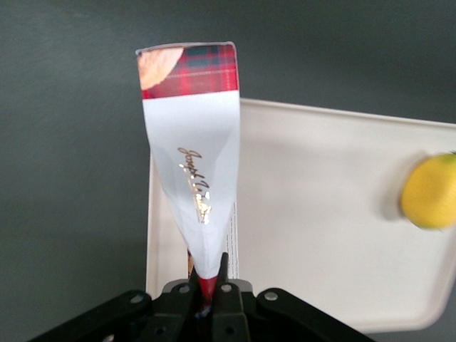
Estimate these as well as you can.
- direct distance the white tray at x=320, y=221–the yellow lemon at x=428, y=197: 11.4 centimetres
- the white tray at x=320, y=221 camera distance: 30.8 centimetres
